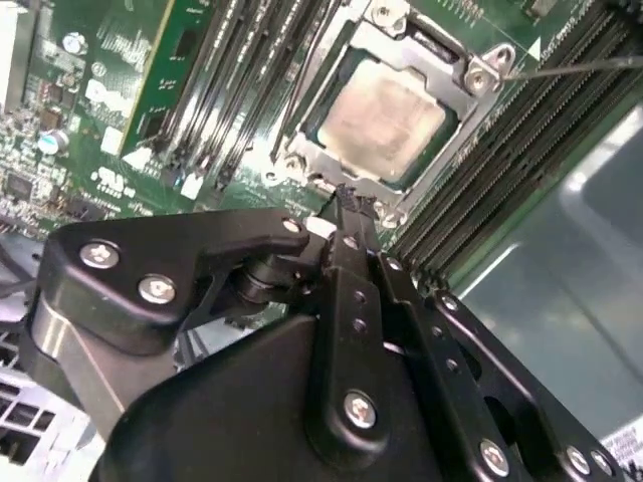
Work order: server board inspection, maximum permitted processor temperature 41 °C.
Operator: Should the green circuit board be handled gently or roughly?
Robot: Gently
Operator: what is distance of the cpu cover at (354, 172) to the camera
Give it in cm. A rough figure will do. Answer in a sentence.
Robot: That's 18 cm.
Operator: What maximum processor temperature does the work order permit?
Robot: The work order permits a maximum of 41 °C.
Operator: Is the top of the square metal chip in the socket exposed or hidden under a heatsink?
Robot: Exposed, no heatsink
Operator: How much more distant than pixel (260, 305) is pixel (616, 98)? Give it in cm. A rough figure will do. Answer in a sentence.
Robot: The gap is 6 cm.
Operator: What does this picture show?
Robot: A black robotic gripper reaches over a green circuit board with a processor in a metal-framed socket and rows of long slots on either side.
